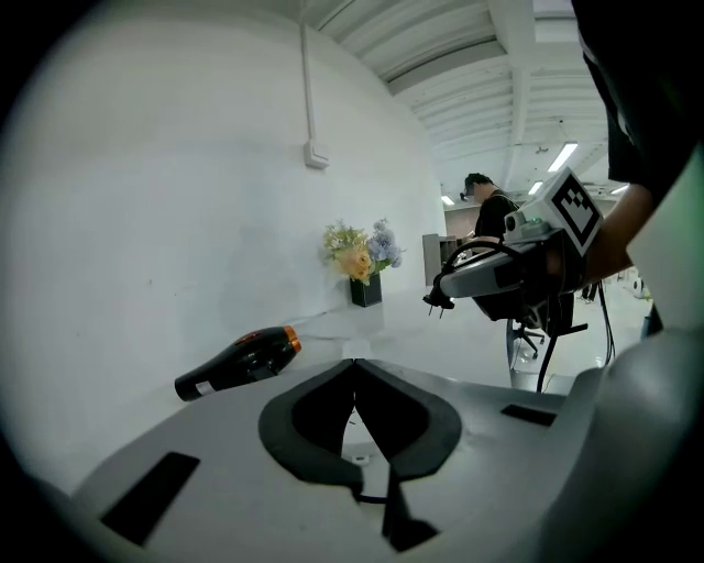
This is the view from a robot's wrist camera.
In this image, the depth of point [469, 273] is roughly 14 centimeters.
From where the picture was taken, point [426, 194] is about 144 centimeters away.
Between point [474, 152] and point [421, 174], the more distant from the lens is point [474, 152].
